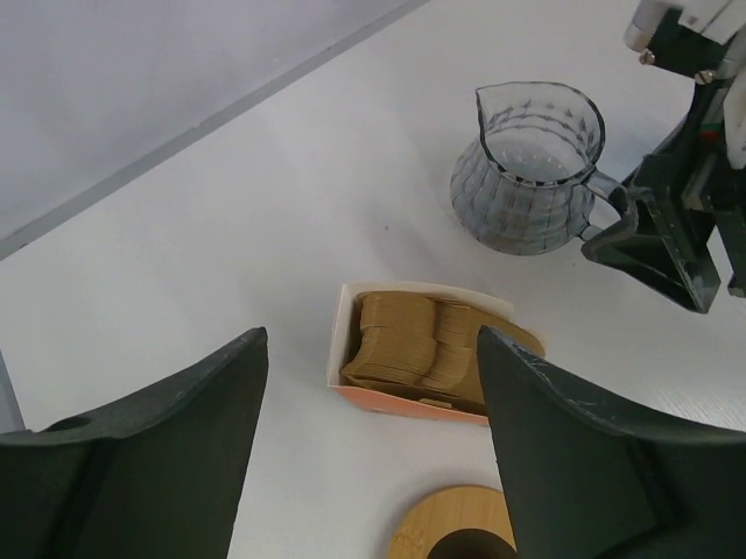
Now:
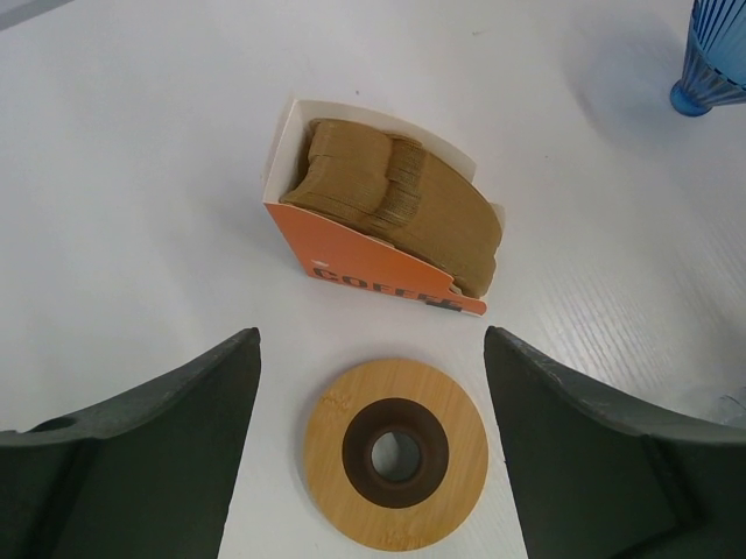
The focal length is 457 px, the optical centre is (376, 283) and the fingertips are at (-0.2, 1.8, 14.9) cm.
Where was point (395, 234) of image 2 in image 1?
[449, 389]
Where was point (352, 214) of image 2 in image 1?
[408, 378]
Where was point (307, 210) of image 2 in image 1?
[367, 386]
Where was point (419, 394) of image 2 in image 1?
[489, 522]
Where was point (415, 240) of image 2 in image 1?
[467, 389]
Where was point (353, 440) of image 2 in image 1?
out of view
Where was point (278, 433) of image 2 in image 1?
out of view
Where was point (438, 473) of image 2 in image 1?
out of view
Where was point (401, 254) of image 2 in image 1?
[458, 413]
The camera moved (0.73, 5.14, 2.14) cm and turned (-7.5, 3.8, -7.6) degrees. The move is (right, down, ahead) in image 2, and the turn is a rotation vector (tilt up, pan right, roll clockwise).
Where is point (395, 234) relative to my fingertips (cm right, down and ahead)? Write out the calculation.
In image 1: (449, 389)
Lens distortion: small
With the camera's turn undone = (449, 389) rotated by (7.5, -3.8, 7.6) degrees = (407, 334)
Disparity in y = 334 - 234 = 100 px
Pixels from centre = 334 - 283 = 51 px
Depth = (focal length × move down - pixels from centre × move ahead) / disparity = (457 × 5.14 - 51 × 2.14) / 100 = (2348.98 - 109.14) / 100 = 2239.84 / 100 = 22.4 cm
Right of the camera = (x - centre x) × depth / focal length = (395 - 376) × 22.4 / 457 = 0.9 cm
Down from the camera = (y - centre y) × depth / focal length = (234 - 283) × 22.4 / 457 = -2.4 cm
From the fingertips = (right, down, depth) - fingertips = (0.9, -2.4, 22.4) - (-0.2, 1.8, 14.9) = (1.1, -4.2, 7.5) cm
If I closed now, would that point be between the fingertips? no
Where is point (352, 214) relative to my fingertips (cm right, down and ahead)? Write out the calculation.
In image 1: (408, 378)
Lens distortion: small
With the camera's turn undone = (408, 378) rotated by (7.5, -3.8, 7.6) degrees = (369, 318)
Disparity in y = 318 - 214 = 104 px
Pixels from centre = 318 - 283 = 35 px
Depth = (focal length × move down - pixels from centre × move ahead) / disparity = (457 × 5.14 - 35 × 2.14) / 104 = (2348.98 - 74.9) / 104 = 2274.08 / 104 = 21.9 cm
Right of the camera = (x - centre x) × depth / focal length = (352 - 376) × 21.9 / 457 = -1.2 cm
Down from the camera = (y - centre y) × depth / focal length = (214 - 283) × 21.9 / 457 = -3.3 cm
From the fingertips = (right, down, depth) - fingertips = (-1.2, -3.3, 21.9) - (-0.2, 1.8, 14.9) = (-1.0, -5.1, 7.0) cm
If I closed now, would that point be between the fingertips? no
